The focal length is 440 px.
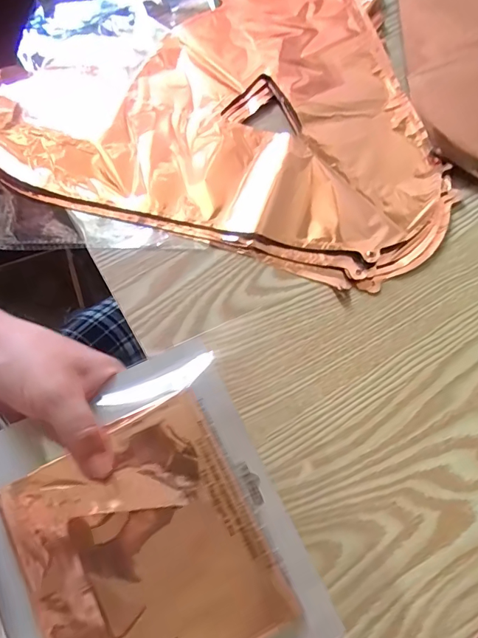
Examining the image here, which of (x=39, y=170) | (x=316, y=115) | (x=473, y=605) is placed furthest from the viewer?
(x=316, y=115)

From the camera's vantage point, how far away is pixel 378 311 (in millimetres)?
359

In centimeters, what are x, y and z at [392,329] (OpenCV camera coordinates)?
(12.1, 0.8, 35.6)

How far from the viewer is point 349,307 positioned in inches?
14.12

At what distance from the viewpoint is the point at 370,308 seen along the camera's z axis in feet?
1.179

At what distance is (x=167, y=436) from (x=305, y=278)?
6.82 inches

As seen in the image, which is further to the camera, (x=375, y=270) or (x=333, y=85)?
(x=333, y=85)

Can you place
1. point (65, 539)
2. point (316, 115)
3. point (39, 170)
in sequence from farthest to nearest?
point (316, 115), point (39, 170), point (65, 539)

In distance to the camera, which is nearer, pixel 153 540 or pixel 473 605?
pixel 153 540

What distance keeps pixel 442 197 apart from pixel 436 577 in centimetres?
29.2

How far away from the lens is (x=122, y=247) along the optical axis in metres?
0.360

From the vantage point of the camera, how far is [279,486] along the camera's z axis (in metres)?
0.313

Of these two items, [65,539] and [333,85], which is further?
[333,85]

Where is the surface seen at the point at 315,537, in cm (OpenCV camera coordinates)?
(5.1, 14.8, 30.6)

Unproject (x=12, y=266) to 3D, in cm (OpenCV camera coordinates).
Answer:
(-43.9, -10.3, 82.5)

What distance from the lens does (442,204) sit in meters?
0.386

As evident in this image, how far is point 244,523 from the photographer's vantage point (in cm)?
26.1

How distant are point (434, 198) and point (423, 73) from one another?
0.479 ft

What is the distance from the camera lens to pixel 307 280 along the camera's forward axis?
1.190ft

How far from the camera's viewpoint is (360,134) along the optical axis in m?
0.405

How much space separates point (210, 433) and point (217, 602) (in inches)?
3.54

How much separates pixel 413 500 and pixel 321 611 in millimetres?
100

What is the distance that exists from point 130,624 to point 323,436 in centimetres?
16.8
